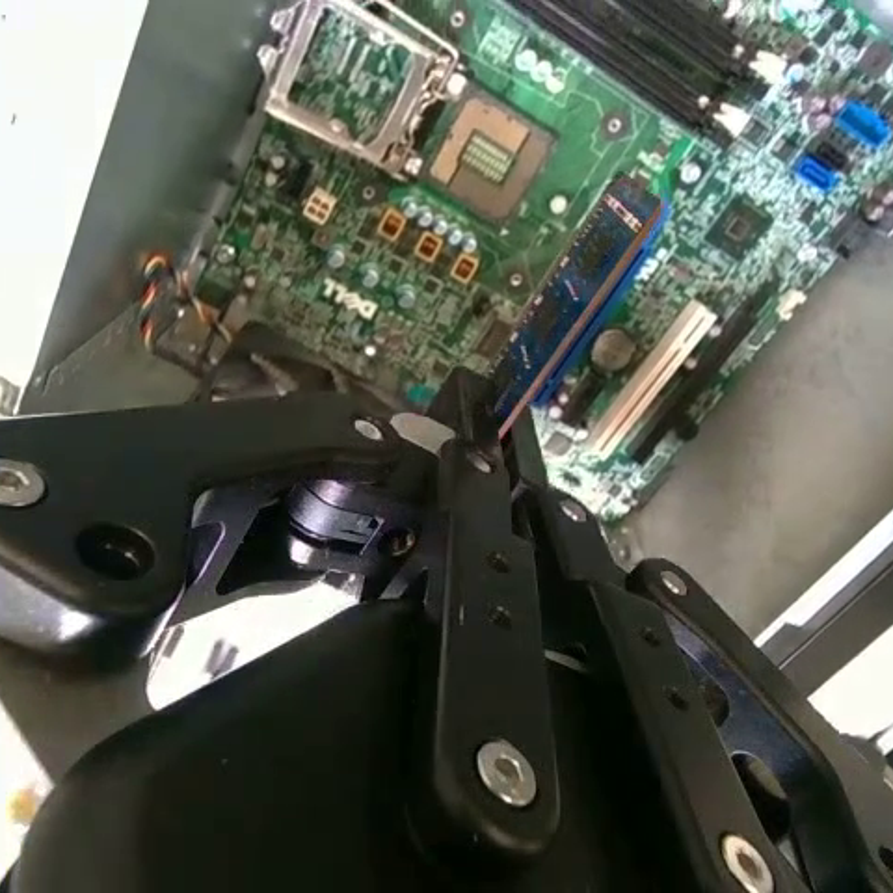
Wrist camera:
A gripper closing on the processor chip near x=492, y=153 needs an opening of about 4.0cm.
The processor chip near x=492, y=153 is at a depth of 30.7cm.
